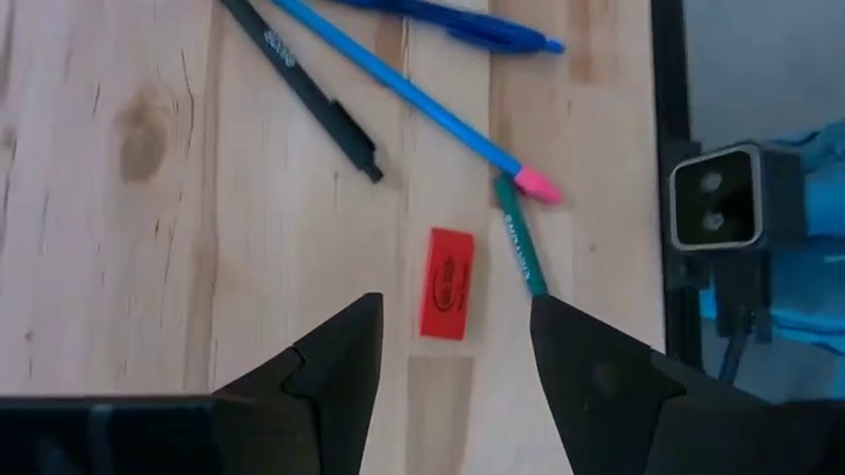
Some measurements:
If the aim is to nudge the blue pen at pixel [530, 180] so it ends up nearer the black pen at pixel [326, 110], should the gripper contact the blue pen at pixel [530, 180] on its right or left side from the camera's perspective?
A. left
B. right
B.
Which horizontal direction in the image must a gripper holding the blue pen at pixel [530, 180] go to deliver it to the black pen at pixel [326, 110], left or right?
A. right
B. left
B.
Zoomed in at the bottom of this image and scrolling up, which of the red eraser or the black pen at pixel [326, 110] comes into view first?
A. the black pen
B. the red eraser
B.
